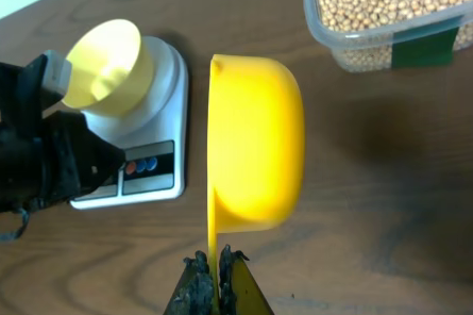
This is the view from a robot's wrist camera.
* **fingertip-to-scale @ (147, 132) distance (cm):** 31.7
* **finger alignment to the bright yellow scoop @ (255, 118) (cm; count left and up as positive):** [-1.4, +4.1]
* **the bright yellow scoop @ (255, 118) offset from the gripper tips along pointing direction (cm):** 2.4
